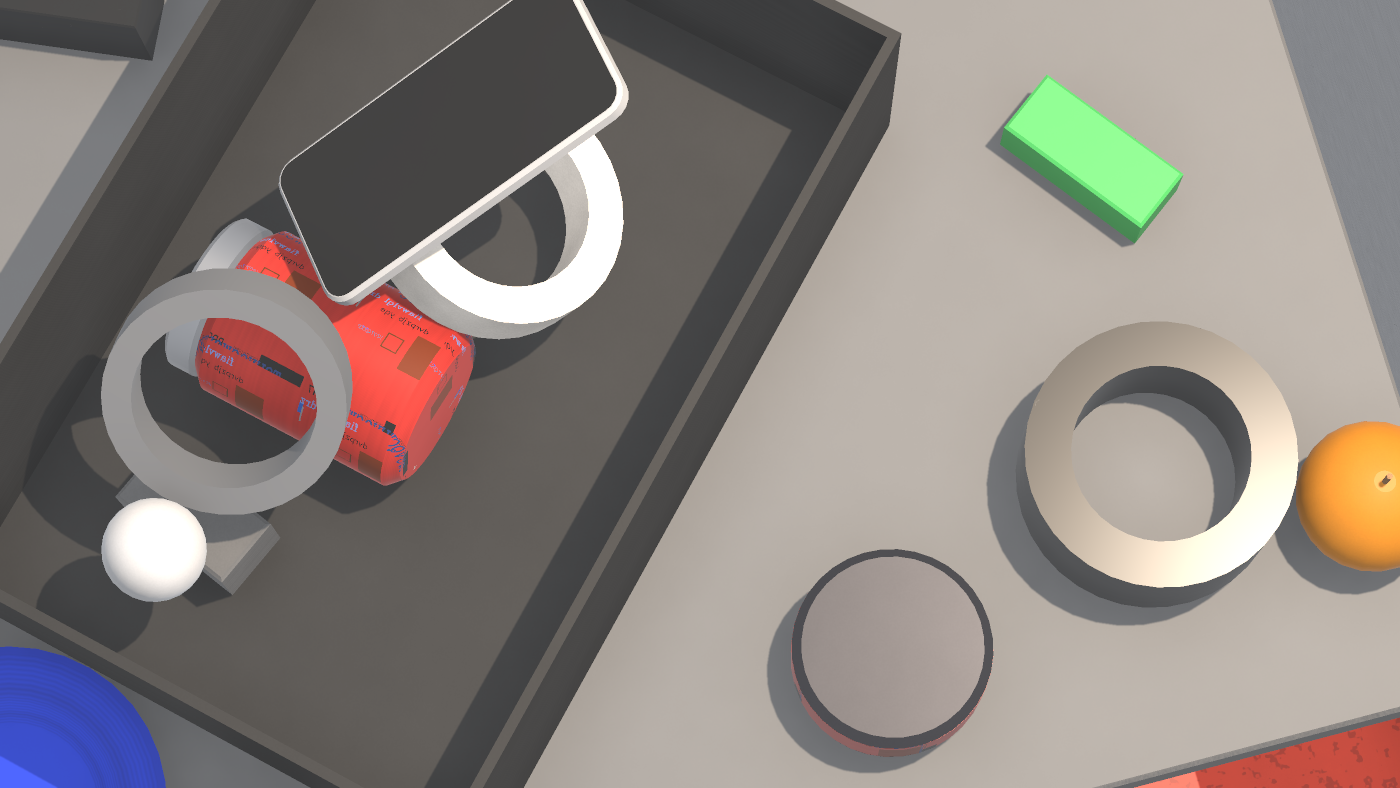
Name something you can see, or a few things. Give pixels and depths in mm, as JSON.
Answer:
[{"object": "block", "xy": [1090, 158], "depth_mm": 1450}]

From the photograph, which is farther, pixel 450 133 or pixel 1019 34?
pixel 1019 34

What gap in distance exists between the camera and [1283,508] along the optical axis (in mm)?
1390

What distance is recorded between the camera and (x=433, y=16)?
4.904ft

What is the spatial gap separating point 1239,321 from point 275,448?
427 millimetres

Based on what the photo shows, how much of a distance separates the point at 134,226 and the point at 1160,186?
44.4cm

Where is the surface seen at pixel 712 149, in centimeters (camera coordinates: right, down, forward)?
(0.6, -10.9, 147.8)

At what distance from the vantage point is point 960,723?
138.8 centimetres

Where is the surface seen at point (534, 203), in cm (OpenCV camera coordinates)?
(-7.4, -8.5, 147.3)

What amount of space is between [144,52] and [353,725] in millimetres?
318

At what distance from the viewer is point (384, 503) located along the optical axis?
4.730ft

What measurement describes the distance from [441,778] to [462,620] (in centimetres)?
6.9

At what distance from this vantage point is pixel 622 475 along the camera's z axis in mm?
1443

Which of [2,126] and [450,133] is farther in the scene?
[2,126]

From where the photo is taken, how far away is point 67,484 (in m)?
1.446

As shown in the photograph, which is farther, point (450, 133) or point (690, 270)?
point (690, 270)

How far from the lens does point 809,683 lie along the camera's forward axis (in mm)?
1388

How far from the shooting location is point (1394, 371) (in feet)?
6.196
